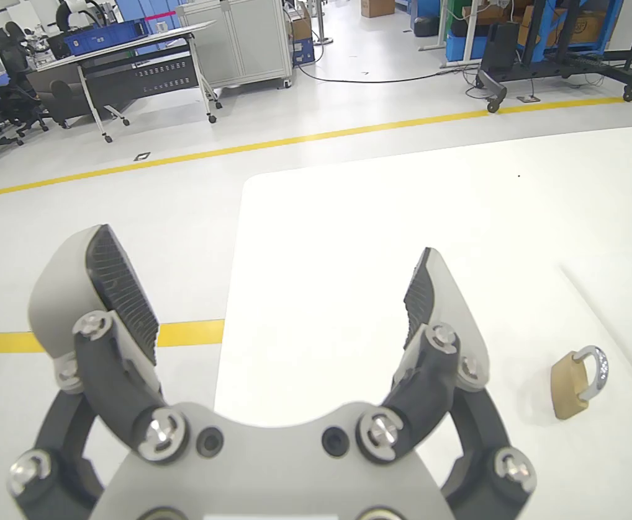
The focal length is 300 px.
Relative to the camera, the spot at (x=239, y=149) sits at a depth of 80 in.
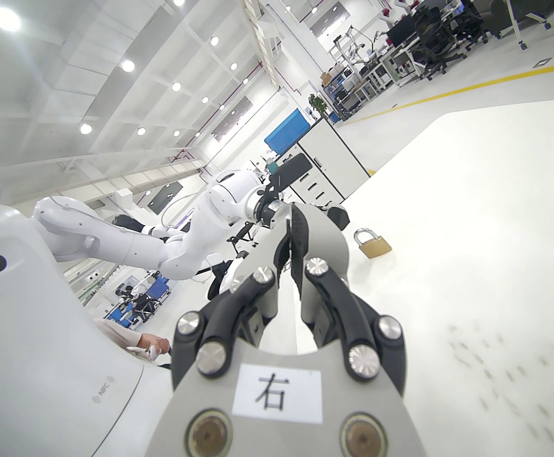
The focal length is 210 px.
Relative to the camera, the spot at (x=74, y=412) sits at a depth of 10 in.
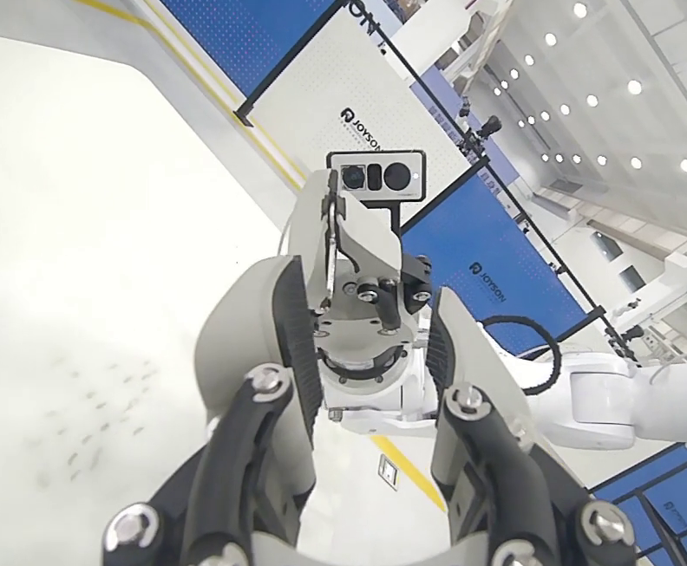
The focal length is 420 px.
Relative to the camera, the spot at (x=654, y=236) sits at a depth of 204 in.
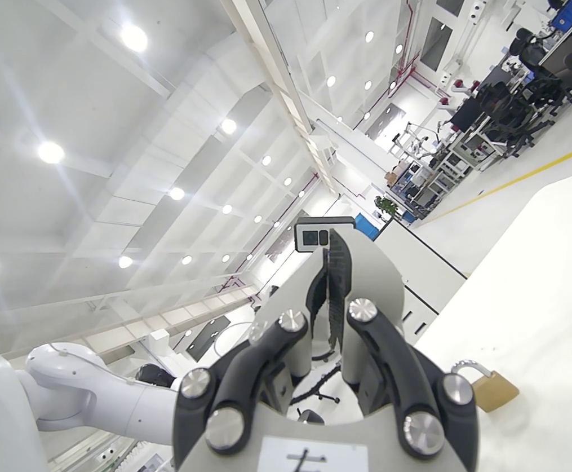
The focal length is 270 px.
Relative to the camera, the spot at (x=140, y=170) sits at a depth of 148 in.
